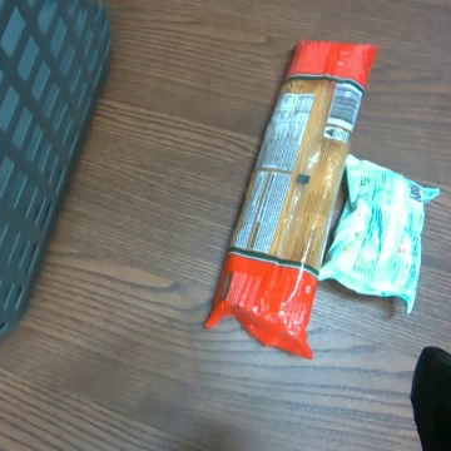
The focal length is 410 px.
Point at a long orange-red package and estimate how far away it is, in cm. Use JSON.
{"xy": [269, 276], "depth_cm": 32.9}
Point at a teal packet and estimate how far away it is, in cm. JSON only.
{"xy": [372, 262], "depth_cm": 33.4}
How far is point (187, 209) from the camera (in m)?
0.388
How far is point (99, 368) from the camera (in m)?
0.353
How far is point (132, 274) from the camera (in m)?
0.374
